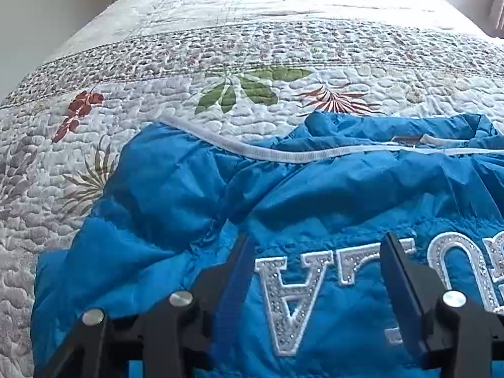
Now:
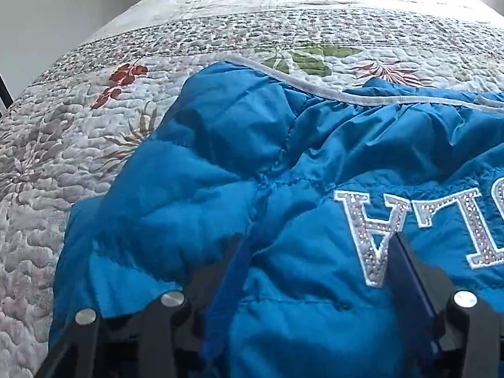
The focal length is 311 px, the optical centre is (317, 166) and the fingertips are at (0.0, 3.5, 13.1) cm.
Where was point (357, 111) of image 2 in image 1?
[288, 171]
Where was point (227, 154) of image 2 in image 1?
[162, 232]
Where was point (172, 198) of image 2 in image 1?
[115, 281]
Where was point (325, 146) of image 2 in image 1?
[252, 211]
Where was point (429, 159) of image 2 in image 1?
[358, 211]
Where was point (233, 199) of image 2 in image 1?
[168, 273]
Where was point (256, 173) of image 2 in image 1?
[189, 246]
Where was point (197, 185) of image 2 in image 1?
[135, 268]
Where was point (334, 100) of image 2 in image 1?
[264, 160]
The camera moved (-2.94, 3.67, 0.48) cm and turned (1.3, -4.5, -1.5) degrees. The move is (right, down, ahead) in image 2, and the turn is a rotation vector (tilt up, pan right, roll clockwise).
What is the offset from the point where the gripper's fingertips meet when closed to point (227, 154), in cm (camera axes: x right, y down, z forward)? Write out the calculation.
Match in image 1: (162, 232)
Lens distortion: too large to triangulate
Depth by eye ≈ 14.6 cm
Right of the camera ≈ -4.4 cm
Down from the camera ≈ -0.6 cm
Offset = (right, down, depth) - fingertips = (-4.4, -0.6, 14.6) - (0.0, 3.5, 13.1) = (-4.4, -4.1, 1.5) cm
Between the fingers? no
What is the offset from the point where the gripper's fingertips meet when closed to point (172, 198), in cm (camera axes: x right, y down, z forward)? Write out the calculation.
Match in image 1: (115, 281)
Lens distortion: too large to triangulate
Depth by eye ≈ 12.3 cm
Right of the camera ≈ -6.3 cm
Down from the camera ≈ 1.4 cm
Offset = (right, down, depth) - fingertips = (-6.3, 1.4, 12.3) - (0.0, 3.5, 13.1) = (-6.3, -2.1, -0.8) cm
Between the fingers? no
